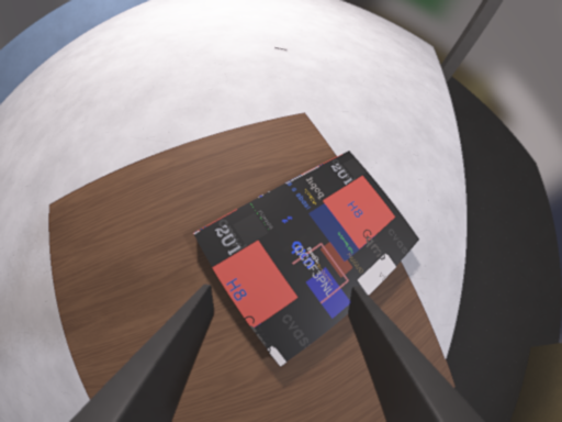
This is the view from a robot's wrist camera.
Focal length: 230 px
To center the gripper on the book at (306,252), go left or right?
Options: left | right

right

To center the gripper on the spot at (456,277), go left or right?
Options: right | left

right

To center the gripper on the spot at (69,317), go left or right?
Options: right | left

left

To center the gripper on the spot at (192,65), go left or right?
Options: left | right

left

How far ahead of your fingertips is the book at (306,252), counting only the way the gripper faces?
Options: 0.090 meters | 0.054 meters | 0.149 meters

0.090 meters

